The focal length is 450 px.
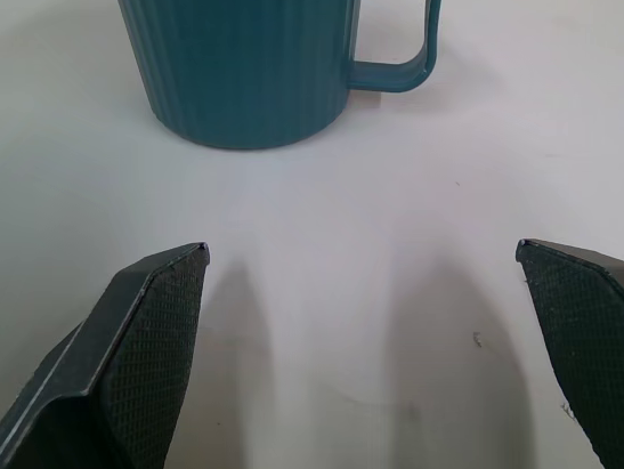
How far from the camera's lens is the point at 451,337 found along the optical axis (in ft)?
0.36

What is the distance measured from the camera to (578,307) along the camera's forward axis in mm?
78

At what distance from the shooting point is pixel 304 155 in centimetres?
15.1

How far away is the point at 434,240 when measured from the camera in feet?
0.42

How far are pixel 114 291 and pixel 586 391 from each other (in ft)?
0.26

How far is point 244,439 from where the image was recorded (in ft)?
0.31

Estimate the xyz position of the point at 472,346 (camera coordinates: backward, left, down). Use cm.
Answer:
(-10.9, -3.9, 2.7)

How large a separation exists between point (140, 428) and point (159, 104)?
11.6 centimetres

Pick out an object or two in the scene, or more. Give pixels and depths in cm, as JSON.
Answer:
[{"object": "mug", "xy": [241, 47], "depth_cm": 12.3}]

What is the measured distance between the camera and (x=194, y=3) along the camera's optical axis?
0.11 meters

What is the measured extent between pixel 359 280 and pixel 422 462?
0.05 meters

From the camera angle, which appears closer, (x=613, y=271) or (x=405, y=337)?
(x=613, y=271)

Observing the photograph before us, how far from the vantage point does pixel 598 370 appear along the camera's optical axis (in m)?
0.07

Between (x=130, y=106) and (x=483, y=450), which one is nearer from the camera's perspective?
(x=483, y=450)

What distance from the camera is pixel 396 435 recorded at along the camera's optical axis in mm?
96

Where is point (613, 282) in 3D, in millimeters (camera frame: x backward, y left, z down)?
(-71, -48, 8)

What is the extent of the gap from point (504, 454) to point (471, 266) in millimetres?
47

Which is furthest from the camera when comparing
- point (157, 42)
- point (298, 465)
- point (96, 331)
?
point (157, 42)
